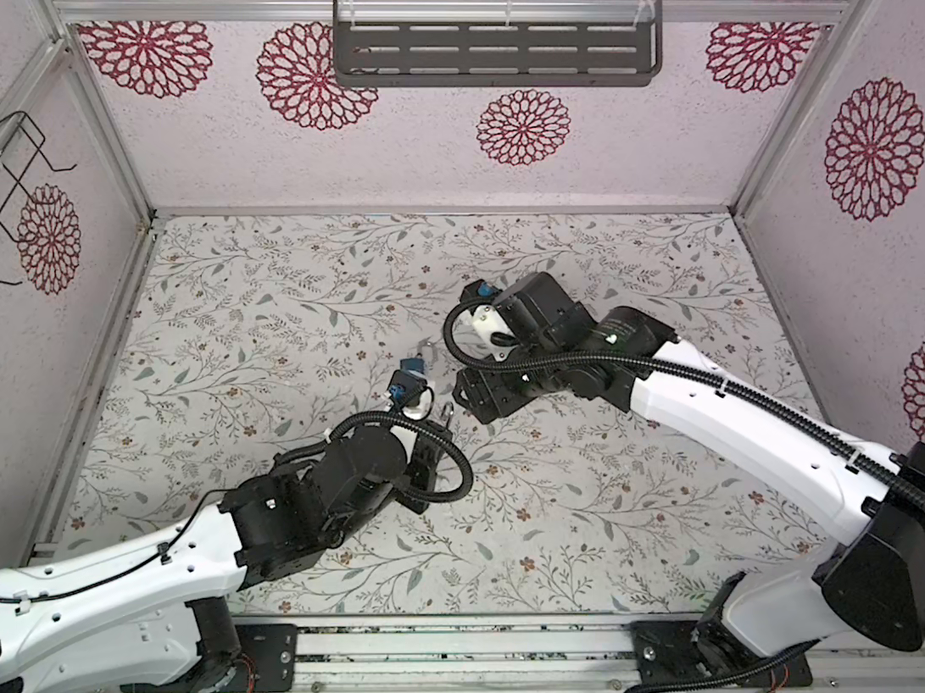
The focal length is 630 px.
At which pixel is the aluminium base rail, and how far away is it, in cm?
(560, 658), 76.6 cm
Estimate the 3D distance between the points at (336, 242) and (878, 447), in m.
0.902
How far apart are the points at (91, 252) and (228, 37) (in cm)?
44.2
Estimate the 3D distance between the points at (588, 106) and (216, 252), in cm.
72.6
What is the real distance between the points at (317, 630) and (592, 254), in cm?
76.0
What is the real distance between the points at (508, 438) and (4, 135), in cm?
80.1
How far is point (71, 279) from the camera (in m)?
1.033
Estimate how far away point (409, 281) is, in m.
1.130
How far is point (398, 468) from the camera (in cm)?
55.9
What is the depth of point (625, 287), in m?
1.123
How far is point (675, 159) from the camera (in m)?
1.207
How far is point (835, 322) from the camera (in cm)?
101.9
